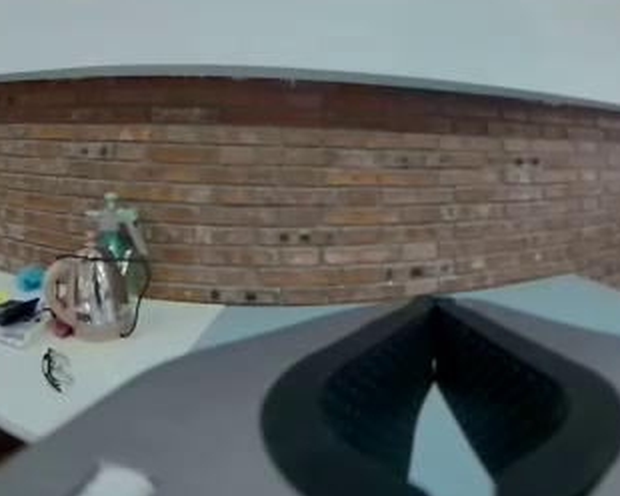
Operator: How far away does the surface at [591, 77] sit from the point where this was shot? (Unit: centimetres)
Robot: 60.6
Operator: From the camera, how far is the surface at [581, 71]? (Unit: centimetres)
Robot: 60.7
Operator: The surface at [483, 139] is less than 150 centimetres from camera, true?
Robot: yes
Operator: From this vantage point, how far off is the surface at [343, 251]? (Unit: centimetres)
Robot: 91.9
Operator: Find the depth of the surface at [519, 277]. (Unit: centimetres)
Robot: 90.5
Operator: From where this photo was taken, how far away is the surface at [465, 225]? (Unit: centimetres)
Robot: 87.8
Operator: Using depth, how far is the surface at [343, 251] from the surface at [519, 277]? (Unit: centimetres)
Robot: 61.5
